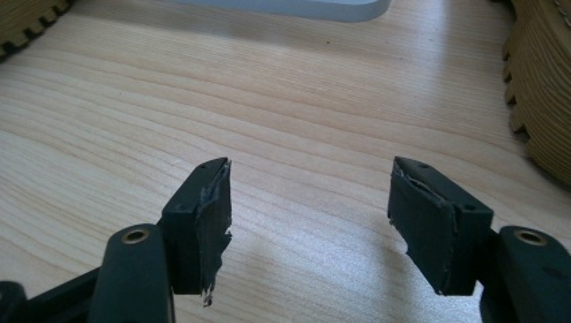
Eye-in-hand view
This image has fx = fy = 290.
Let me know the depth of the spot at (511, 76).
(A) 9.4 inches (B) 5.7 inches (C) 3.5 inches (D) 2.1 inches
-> B
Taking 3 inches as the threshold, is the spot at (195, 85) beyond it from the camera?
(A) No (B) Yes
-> B
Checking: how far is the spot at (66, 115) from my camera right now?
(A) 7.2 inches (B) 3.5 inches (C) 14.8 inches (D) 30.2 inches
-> A
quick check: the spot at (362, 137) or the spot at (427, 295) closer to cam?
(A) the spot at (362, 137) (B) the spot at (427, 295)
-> B
